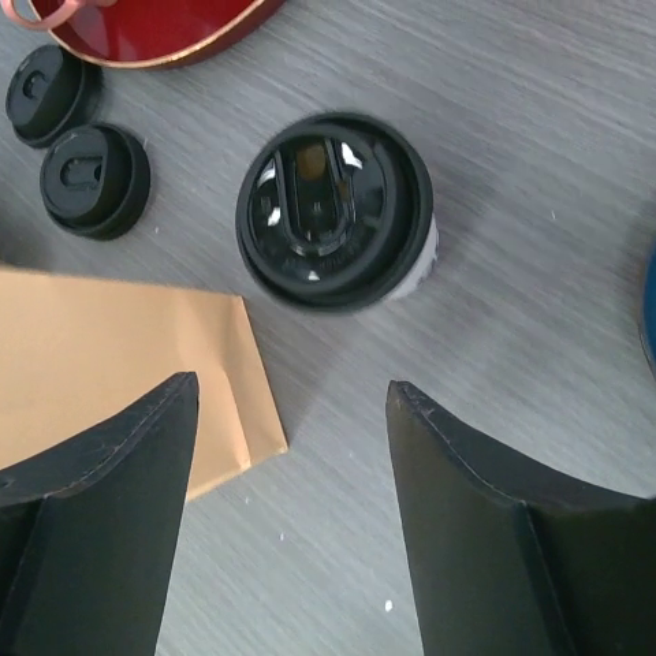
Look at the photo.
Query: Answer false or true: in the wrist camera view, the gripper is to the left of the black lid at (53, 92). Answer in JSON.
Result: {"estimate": "false"}
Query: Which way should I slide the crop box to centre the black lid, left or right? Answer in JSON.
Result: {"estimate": "left"}
